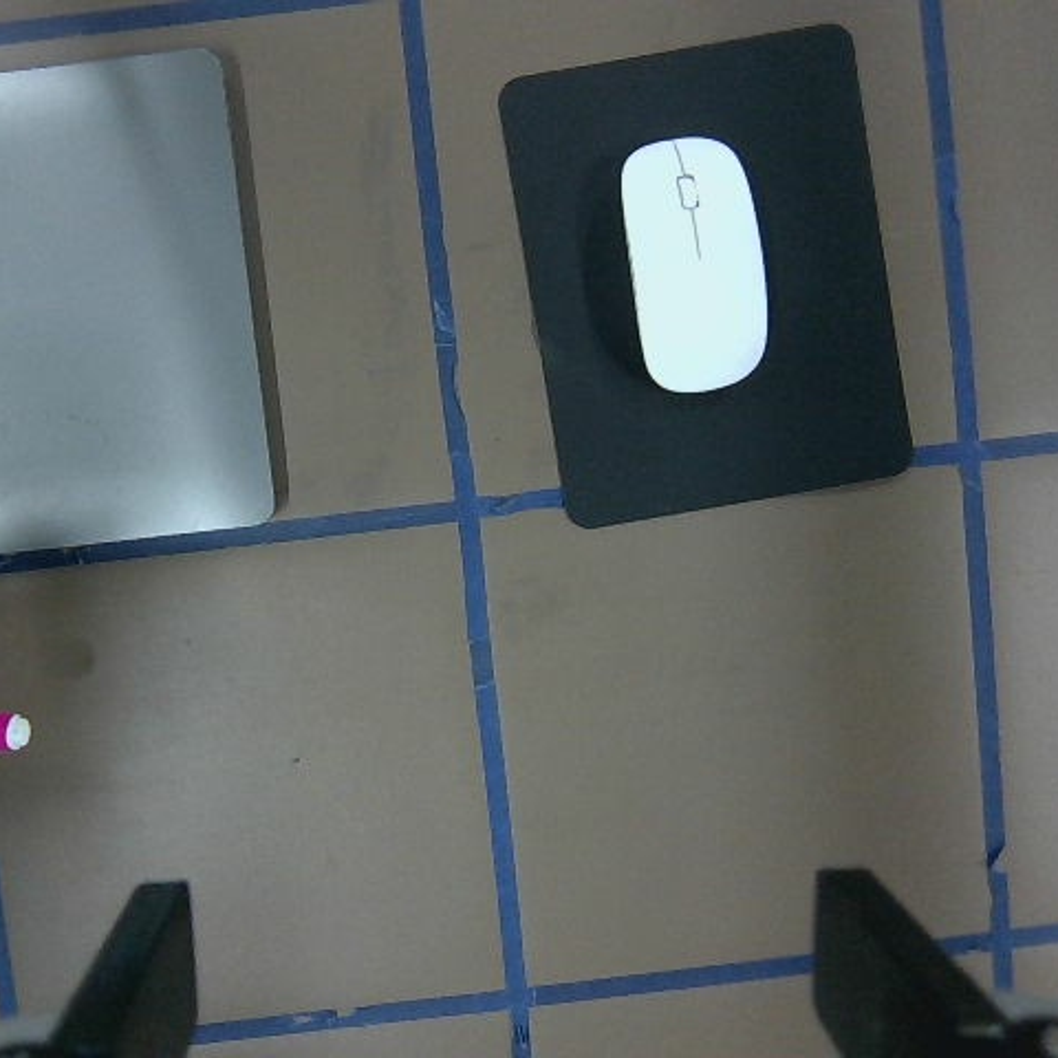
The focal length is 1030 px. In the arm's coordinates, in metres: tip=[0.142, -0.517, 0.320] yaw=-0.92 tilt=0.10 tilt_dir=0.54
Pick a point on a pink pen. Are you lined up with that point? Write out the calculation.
Pink pen: pixel (3, 732)
Spot straight below the gripper: (442, 646)
Offset right in the image ≈ -0.183 m
Offset up in the image ≈ -0.024 m
Image right, in the arm's axes = (cos(yaw), sin(yaw)) = (cos(-0.92), sin(-0.92)) = (0.606, -0.796)
Image up, in the arm's axes = (-sin(yaw), cos(yaw)) = (0.796, 0.606)
Move = offset right × image right + offset up × image up = -0.183 × (0.606, -0.796) + (-0.024) × (0.796, 0.606) = (-0.130, 0.131) m
Goal = tip + move = (0.142, -0.517) + (-0.130, 0.131) = (0.012, -0.386) m
Distance to move = √((-0.130)² + 0.131²) = 0.185 m
Lined up (within 0.02 m)? 0.185 ≥ 0.02, so no
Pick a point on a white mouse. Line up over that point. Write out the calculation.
White mouse: pixel (688, 208)
Spot straight below the gripper: (442, 646)
Offset right in the image ≈ 0.113 m
Offset up in the image ≈ 0.194 m
Image right, in the arm's axes = (cos(yaw), sin(yaw)) = (cos(-0.92), sin(-0.92)) = (0.606, -0.796)
Image up, in the arm's axes = (-sin(yaw), cos(yaw)) = (0.796, 0.606)
Move = offset right × image right + offset up × image up = 0.113 × (0.606, -0.796) + 0.194 × (0.796, 0.606) = (0.223, 0.028) m
Goal = tip + move = (0.142, -0.517) + (0.223, 0.028) = (0.365, -0.489) m
Distance to move = √(0.223² + 0.028²) = 0.225 m
Lined up already (within 0.02 m)? 0.225 ≥ 0.02, so no
